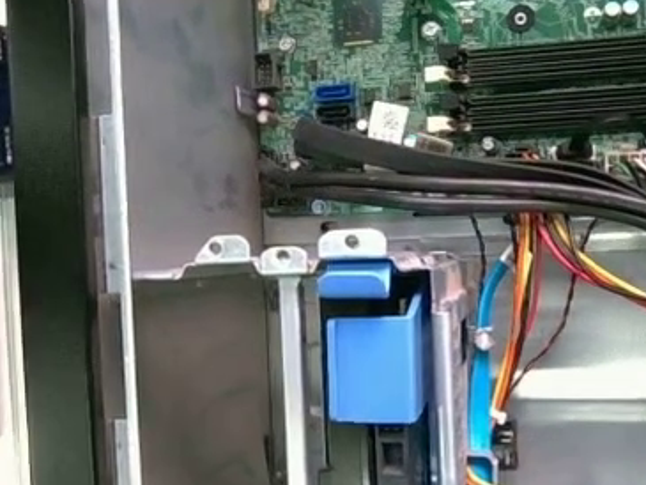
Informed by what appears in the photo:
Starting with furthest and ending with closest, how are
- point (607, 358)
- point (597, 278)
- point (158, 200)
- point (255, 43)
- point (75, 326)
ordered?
point (255, 43)
point (607, 358)
point (158, 200)
point (597, 278)
point (75, 326)

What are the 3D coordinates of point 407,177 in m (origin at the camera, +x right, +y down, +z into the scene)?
(0.030, -0.022, 0.241)

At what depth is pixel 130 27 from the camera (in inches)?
9.26

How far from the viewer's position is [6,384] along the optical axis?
390 mm

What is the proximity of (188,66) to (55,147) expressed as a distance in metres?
0.105

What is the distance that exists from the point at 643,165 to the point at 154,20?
0.606 ft

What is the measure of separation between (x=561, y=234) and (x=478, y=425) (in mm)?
72

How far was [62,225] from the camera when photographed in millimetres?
177

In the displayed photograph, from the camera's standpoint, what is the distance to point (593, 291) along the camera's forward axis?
305 millimetres

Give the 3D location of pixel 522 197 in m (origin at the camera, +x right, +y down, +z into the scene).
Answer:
(0.068, -0.015, 0.233)

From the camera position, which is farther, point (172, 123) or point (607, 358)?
point (607, 358)

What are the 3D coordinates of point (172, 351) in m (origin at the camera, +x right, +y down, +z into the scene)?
(-0.052, 0.038, 0.249)

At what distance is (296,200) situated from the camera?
0.312m

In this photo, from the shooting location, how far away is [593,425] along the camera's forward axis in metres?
0.303

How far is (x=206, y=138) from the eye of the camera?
28.5cm

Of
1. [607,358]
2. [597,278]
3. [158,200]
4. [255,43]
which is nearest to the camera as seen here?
[597,278]

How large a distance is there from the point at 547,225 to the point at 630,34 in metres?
0.102

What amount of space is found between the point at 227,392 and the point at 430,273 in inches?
5.57

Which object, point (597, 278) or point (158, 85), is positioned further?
point (158, 85)

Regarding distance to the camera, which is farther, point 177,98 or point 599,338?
point 599,338

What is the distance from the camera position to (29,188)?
180mm

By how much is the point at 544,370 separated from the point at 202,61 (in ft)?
0.651

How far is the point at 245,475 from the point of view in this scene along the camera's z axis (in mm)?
298
